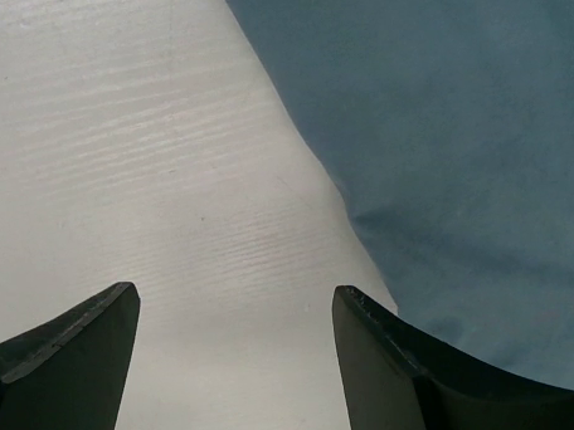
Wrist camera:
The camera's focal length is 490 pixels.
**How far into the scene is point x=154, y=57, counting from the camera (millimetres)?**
206 mm

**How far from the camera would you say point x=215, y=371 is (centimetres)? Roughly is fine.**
26 cm

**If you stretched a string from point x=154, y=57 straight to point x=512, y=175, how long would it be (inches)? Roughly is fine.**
7 in

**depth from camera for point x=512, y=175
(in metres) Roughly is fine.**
0.24 m

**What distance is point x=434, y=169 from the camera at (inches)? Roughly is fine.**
9 in

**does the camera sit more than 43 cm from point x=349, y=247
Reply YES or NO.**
NO

